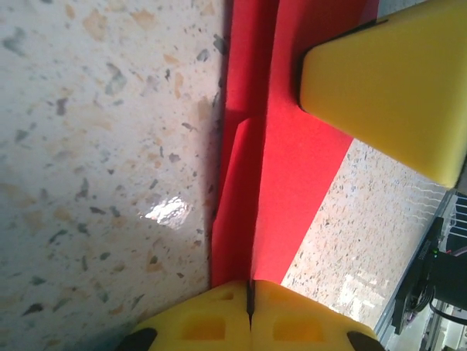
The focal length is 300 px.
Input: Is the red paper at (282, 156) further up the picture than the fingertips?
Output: yes
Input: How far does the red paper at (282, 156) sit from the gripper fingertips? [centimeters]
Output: 4.5 centimetres
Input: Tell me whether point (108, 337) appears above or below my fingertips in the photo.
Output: below
